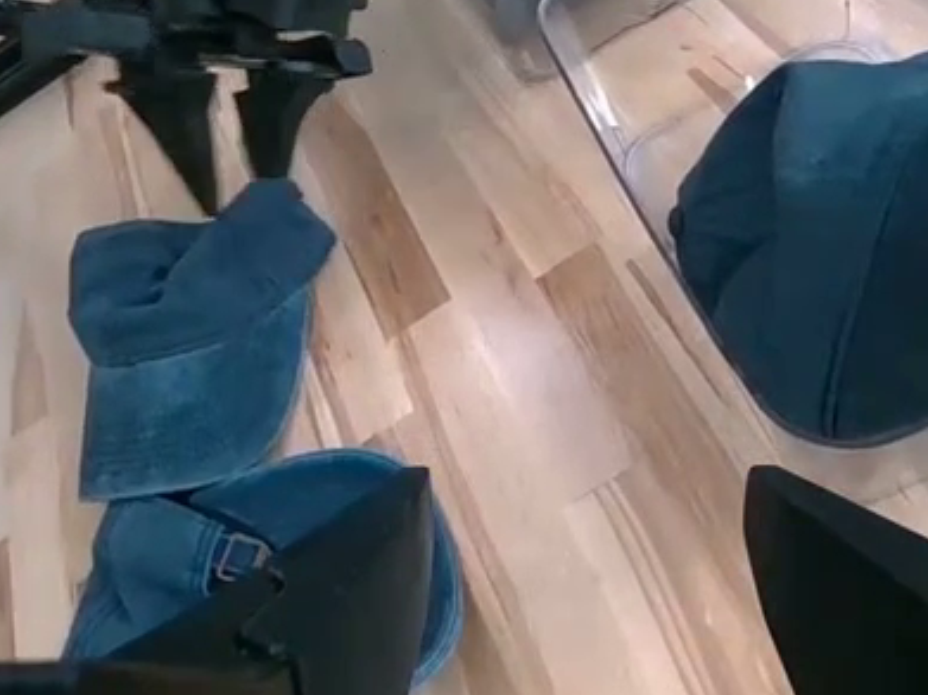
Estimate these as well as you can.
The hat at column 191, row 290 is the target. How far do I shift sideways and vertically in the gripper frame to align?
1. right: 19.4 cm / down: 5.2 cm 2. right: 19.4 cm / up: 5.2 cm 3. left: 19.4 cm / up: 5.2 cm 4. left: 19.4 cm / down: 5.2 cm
4
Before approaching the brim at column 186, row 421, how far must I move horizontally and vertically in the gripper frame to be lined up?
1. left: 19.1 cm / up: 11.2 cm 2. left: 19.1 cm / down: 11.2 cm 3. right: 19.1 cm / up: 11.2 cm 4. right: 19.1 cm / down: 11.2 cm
2
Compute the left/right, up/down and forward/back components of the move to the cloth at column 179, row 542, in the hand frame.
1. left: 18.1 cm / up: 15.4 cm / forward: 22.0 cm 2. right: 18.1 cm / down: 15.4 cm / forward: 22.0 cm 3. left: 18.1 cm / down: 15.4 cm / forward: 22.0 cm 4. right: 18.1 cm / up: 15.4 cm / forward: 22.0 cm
3
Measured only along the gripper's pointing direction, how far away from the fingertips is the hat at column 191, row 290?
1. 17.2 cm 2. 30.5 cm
2
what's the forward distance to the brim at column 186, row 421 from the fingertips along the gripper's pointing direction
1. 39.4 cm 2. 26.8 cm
2
